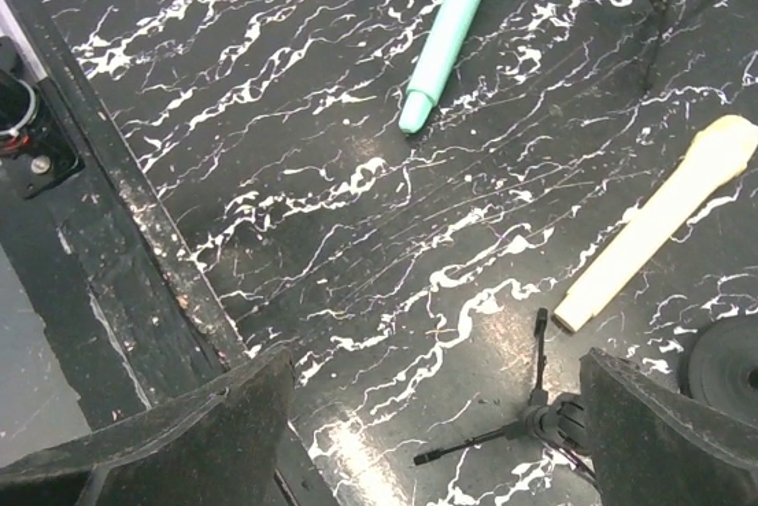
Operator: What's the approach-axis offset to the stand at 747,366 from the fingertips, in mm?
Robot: around 150 millimeters
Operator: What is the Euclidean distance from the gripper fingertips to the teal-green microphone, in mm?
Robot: around 435 millimeters
